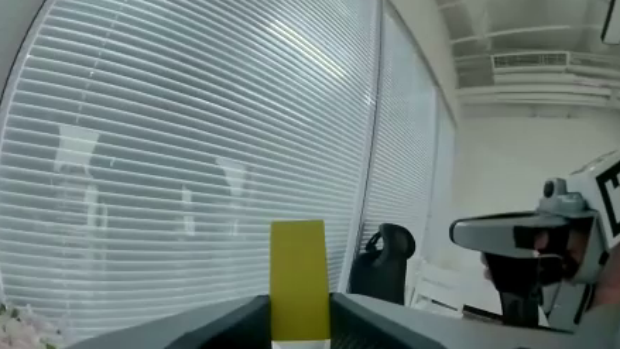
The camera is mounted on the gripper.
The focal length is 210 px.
**Grasp planning: width of the yellow block at [300, 277]? Tell me briefly.**
Probably around 3.1 centimetres.

**What is the length of the yellow block at [300, 277] at its widest or tallest, whichever is longer? Tell me briefly.**
Around 6.4 centimetres long.

